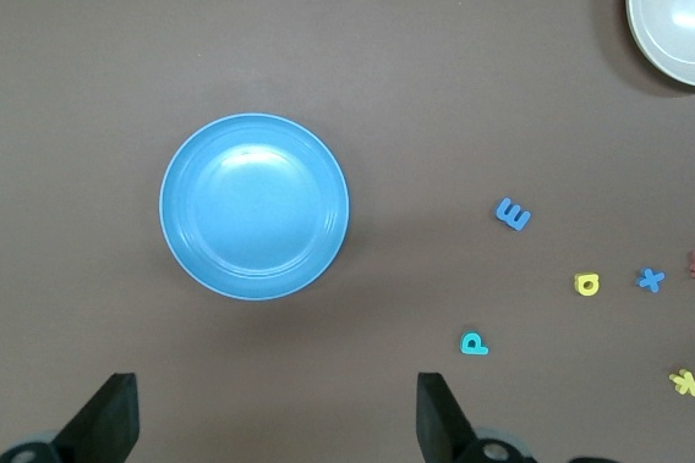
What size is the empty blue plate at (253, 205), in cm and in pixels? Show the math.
True size ≈ 19.6 cm
Edges: (159, 207), (349, 207)
Apparent size = 349 - 159 = 190 px
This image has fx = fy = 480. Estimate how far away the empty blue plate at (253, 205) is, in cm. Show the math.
Distance = focal length × true size / apparent size = 480 × 19.6 / 190 = 49.5 cm
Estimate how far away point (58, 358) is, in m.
0.532
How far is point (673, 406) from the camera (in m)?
0.562
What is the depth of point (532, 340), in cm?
54.7
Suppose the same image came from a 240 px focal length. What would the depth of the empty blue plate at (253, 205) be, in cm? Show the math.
Distance = focal length × true size / apparent size = 240 × 19.6 / 190 = 24.8 cm
